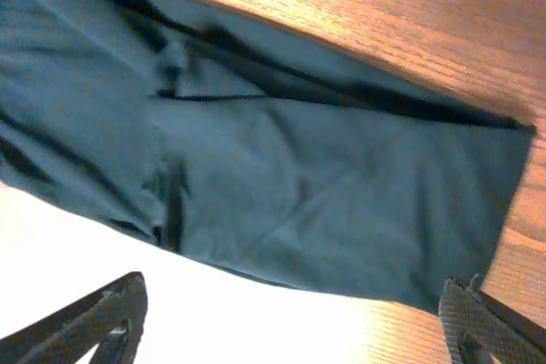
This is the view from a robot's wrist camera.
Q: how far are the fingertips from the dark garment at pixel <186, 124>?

188 mm

